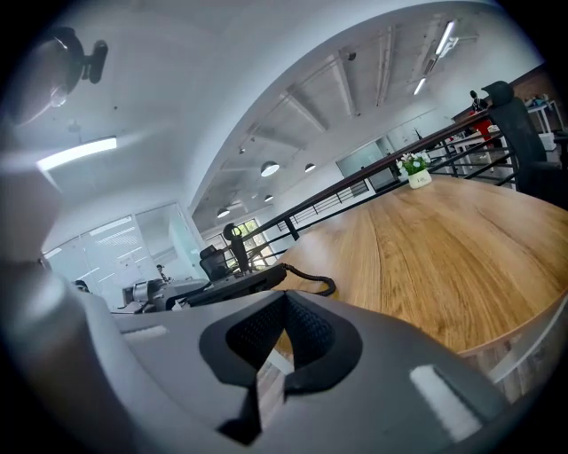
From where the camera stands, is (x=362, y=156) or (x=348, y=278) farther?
(x=362, y=156)

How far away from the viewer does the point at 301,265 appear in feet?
1.720

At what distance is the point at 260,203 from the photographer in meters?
6.340

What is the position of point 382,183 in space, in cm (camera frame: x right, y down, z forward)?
(383.0, -167.5, 457.6)

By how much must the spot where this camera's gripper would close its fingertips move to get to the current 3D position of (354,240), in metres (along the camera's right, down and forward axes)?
(0.262, 0.005, 0.360)

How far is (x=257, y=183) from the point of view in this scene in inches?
229.23

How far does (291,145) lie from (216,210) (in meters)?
3.871

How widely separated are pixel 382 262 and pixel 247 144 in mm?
4164

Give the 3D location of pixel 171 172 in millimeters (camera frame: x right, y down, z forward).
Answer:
(-2510, -1160, 2327)

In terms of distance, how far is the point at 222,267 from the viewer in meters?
2.123

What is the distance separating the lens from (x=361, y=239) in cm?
44.0

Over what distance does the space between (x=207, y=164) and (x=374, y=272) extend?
2217 millimetres

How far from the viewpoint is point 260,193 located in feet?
20.749

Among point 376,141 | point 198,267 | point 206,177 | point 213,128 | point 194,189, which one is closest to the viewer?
point 213,128

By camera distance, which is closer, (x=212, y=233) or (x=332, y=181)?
(x=212, y=233)

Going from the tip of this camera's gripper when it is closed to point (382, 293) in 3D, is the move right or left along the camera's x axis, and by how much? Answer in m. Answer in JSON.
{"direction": "right", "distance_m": 0.187}

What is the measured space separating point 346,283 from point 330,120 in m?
5.696

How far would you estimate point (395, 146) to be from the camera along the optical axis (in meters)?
3.958

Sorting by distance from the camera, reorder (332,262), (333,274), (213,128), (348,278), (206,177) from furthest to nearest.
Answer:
1. (206,177)
2. (213,128)
3. (332,262)
4. (333,274)
5. (348,278)

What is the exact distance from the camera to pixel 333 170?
530.1 cm

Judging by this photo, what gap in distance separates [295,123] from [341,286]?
4.765m

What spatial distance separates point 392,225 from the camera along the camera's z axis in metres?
0.393

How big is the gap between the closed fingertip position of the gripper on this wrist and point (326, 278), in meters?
0.260

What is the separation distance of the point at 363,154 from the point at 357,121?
1.414 m

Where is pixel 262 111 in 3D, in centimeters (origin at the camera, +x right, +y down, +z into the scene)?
(-26.3, -127.0, 122.6)

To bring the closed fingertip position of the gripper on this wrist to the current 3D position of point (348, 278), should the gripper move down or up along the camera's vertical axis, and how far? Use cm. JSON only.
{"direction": "down", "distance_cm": 7.9}

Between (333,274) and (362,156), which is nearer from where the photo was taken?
(333,274)
